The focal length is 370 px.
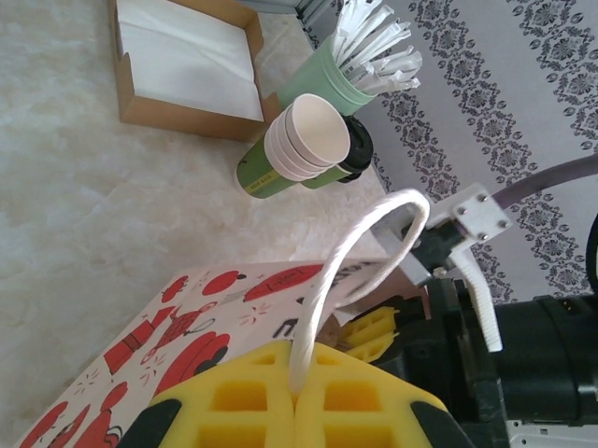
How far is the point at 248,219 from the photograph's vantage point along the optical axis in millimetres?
512

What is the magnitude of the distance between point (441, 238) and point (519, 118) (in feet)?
1.94

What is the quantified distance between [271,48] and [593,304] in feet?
2.09

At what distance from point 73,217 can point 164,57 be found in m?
0.24

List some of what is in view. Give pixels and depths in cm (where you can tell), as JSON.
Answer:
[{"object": "takeout coffee", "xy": [358, 149], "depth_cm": 51.8}, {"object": "white handle", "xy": [352, 232]}, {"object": "stacked cups", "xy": [304, 140], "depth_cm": 40.2}]

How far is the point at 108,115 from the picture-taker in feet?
1.42

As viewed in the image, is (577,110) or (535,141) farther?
(535,141)

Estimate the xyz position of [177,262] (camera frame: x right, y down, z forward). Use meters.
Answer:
(-0.135, 0.042, 0.429)

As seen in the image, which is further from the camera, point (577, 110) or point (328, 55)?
point (577, 110)

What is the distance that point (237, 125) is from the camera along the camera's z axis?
19.67 inches

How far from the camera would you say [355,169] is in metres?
0.52

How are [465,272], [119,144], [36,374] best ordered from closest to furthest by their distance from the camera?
[465,272], [36,374], [119,144]

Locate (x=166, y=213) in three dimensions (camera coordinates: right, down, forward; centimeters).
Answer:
(-15.1, -1.7, 44.1)

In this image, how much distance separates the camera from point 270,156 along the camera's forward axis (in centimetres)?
43.1

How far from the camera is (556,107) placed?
0.58 m

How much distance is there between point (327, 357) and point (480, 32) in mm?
715

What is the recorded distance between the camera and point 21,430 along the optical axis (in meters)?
0.30

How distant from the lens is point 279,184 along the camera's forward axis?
469 mm
